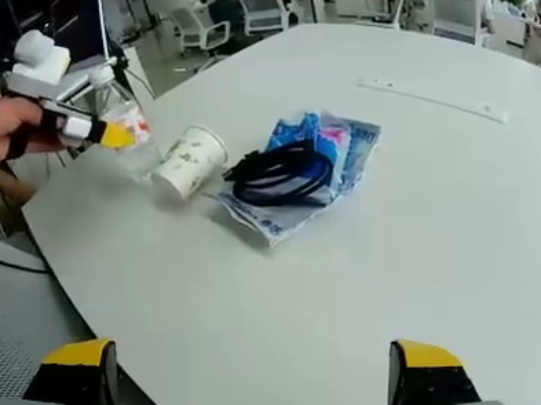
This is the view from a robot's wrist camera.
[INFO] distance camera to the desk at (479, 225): 25 cm.
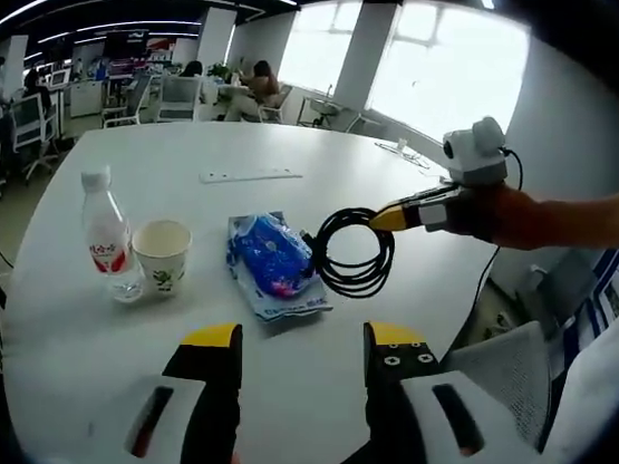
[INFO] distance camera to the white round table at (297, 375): 23 cm.
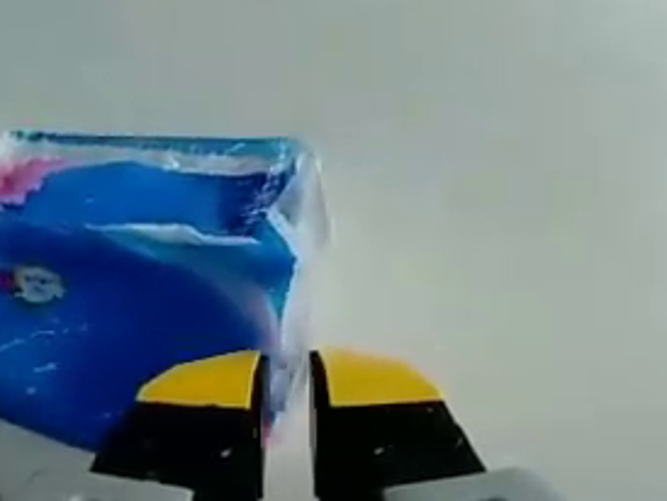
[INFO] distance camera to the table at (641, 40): 20 cm.
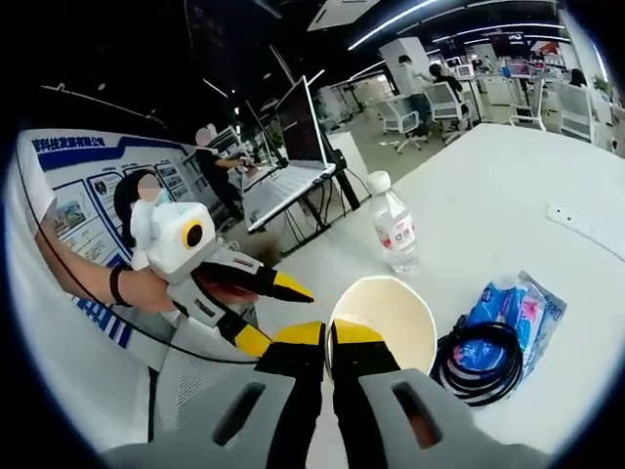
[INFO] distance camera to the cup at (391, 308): 12 cm.
